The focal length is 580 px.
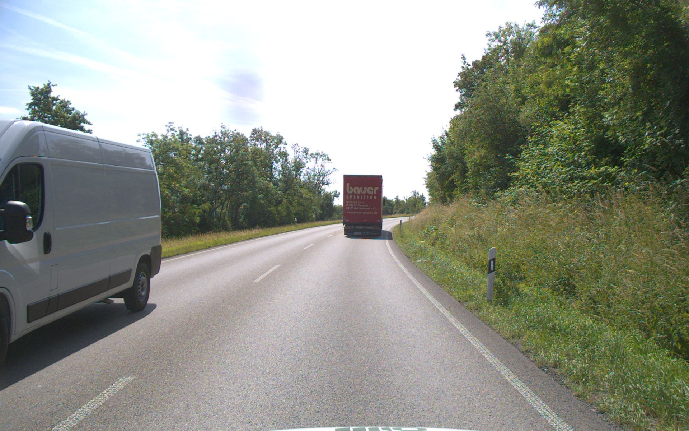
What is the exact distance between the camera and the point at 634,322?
7947 mm

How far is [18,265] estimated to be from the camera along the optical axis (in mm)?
5665

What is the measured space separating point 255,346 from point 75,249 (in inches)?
91.4

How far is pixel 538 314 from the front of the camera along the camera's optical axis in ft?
27.4

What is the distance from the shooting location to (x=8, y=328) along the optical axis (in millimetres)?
5459

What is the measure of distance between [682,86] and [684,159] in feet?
10.2

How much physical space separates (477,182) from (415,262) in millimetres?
14720

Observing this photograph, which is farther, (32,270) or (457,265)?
(457,265)

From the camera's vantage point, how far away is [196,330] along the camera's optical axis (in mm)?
7665

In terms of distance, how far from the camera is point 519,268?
14001mm

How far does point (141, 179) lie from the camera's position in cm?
903

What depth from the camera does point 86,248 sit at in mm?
7000

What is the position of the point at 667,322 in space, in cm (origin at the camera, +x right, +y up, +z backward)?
(381, -127, -697)

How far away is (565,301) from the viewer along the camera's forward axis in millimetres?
10099

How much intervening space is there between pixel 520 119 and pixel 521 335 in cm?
2068

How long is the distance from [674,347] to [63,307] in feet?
23.0

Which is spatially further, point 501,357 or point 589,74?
point 589,74

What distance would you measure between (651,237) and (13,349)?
9813mm

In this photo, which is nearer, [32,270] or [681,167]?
[32,270]

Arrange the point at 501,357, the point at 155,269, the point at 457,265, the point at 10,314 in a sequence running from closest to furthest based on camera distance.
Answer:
the point at 10,314 < the point at 501,357 < the point at 155,269 < the point at 457,265

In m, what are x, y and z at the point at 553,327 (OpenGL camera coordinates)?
(2.72, -1.47, -7.78)

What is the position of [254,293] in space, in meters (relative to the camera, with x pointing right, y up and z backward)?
(-1.82, -1.49, -11.07)

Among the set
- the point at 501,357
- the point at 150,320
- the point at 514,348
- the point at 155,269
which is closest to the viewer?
the point at 501,357
